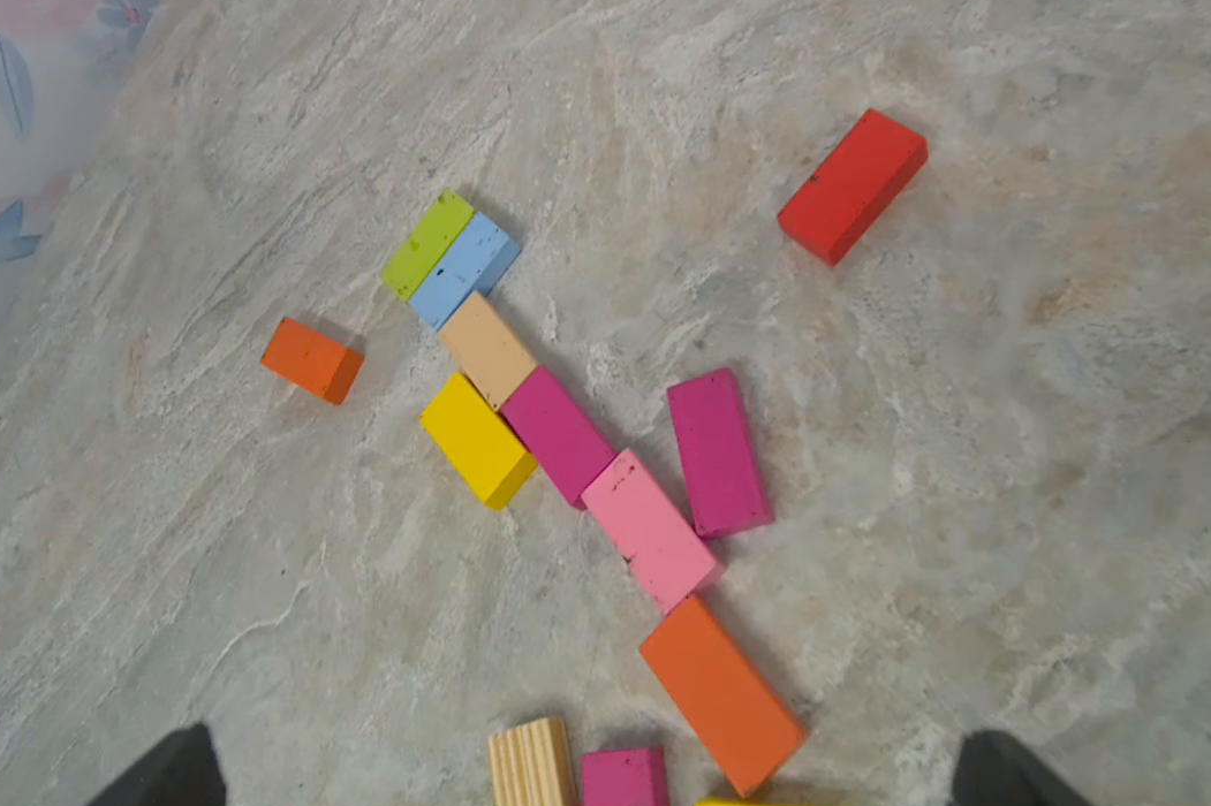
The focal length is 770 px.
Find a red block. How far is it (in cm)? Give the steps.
Pixel: (854, 187)
Opposite edges: (802, 245), (904, 127)
Size in pixels = sqrt((904 - 802)^2 + (245 - 127)^2) = 156 px
True size ≈ 6.7 cm
Distance = focal length * true size / size in pixels = 770 * 6.7 / 156 = 33.1 cm
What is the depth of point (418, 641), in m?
0.361
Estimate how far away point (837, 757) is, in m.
0.274
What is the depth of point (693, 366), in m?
0.357
